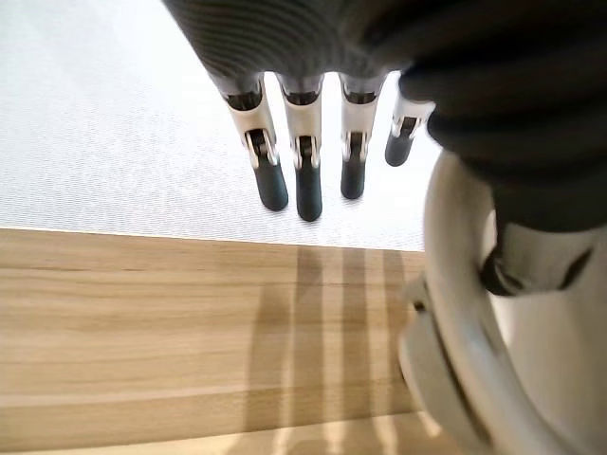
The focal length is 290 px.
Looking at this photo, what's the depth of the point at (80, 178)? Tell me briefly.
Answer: Roughly 11.4 centimetres from the viewpoint.
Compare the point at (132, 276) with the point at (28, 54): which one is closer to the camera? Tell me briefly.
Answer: Going with the point at (132, 276).
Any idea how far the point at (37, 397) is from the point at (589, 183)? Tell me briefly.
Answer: Somewhere around 10.6 centimetres.
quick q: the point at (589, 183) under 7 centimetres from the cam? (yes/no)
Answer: Yes
